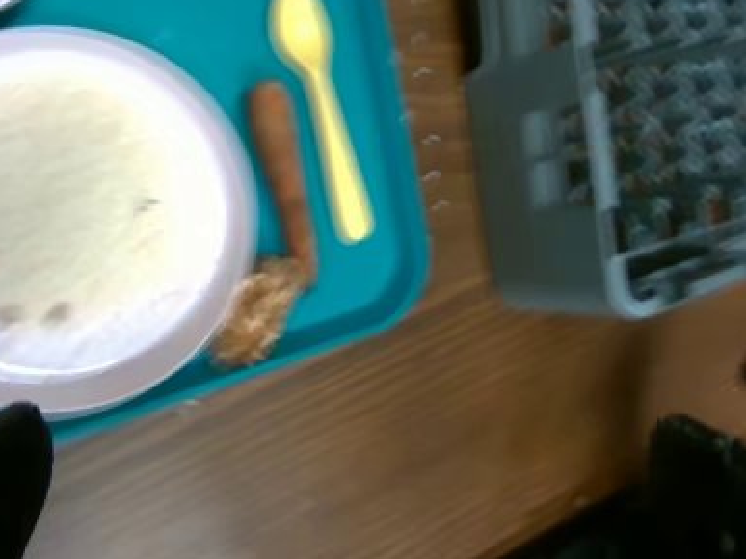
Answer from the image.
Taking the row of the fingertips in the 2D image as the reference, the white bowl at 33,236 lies above it.
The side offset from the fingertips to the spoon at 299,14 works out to 0.030 m to the left.
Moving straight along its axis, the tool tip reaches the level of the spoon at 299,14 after 0.312 m.
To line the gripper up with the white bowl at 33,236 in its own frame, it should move 0.157 m to the left and 0.073 m down.
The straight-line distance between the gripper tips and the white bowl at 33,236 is 0.267 m.
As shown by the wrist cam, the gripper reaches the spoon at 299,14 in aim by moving up.
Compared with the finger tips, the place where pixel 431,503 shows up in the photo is lower.
